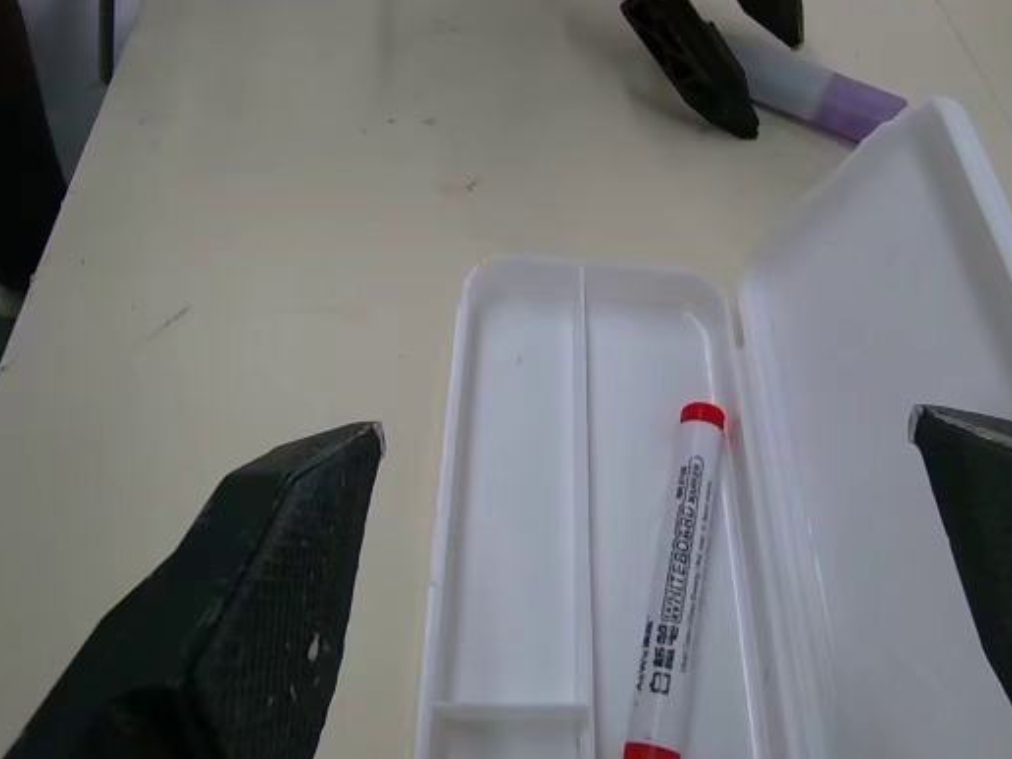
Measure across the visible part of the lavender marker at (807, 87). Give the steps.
Real span: about 2.6 cm
Opposite edges: (794, 120), (818, 63)
Span in the image = sqrt((818 - 794)^2 + (120 - 63)^2) = 62 px
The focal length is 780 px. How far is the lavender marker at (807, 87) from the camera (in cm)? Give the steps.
Distance = focal length * real span / span in the image = 780 * 2.6 / 62 = 32.7 cm
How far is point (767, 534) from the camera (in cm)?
21.1
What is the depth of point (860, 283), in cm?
20.6
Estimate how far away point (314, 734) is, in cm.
7.7
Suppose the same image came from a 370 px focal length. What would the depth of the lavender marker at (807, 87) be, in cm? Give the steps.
Distance = focal length * real span / span in the image = 370 * 2.6 / 62 = 15.5 cm
